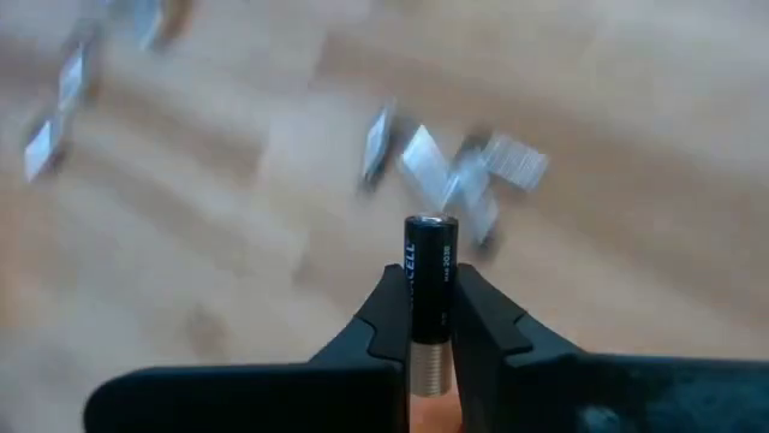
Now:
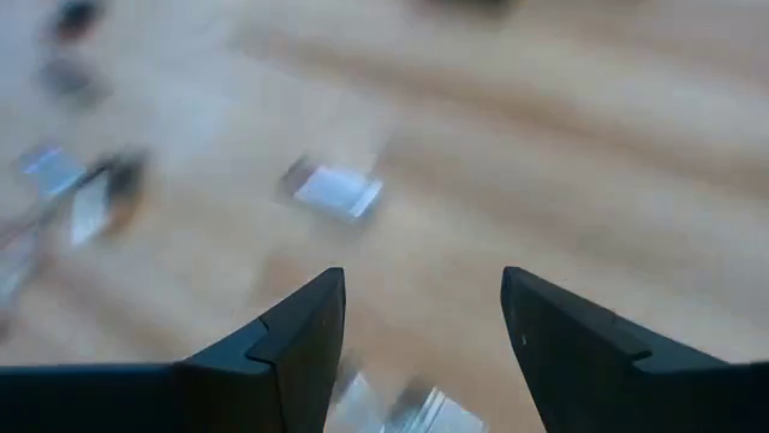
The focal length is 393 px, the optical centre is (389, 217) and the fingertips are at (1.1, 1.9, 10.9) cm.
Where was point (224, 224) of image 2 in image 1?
out of view
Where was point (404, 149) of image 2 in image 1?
out of view
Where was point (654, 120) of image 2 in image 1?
out of view
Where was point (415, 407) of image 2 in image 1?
[478, 146]
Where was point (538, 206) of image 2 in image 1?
out of view
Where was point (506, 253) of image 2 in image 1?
out of view
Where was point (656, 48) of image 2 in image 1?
out of view
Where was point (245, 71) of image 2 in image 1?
out of view
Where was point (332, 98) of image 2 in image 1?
out of view
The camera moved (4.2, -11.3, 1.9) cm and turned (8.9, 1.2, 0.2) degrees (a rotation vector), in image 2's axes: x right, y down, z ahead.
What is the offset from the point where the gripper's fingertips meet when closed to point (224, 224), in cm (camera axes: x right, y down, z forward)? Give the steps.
Same point in image 1: out of view, so can't triangulate
Depth by eye ≈ 23.0 cm
Right of the camera = (x − centre x) × depth / focal length = (224 − 389) × 23.0 / 393 = -9.7 cm
Down from the camera = (y − centre y) × depth / focal length = (224 − 217) × 23.0 / 393 = 0.4 cm
Offset = (right, down, depth) − fingertips = (-9.7, 0.4, 23.0) − (1.1, 1.9, 10.9) = (-10.8, -1.5, 12.1) cm
Would the fingertips close on that exact spot? no
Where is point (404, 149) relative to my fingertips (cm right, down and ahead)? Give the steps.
Same point in image 1: out of view, so can't triangulate
Depth by eye ≈ 19.3 cm
Right of the camera = (x − centre x) × depth / focal length = (404 − 389) × 19.3 / 393 = 0.7 cm
Down from the camera = (y − centre y) × depth / focal length = (149 − 217) × 19.3 / 393 = -3.3 cm
Offset = (right, down, depth) − fingertips = (0.7, -3.3, 19.3) − (1.1, 1.9, 10.9) = (-0.4, -5.2, 8.4) cm
Would the fingertips close on that exact spot? no
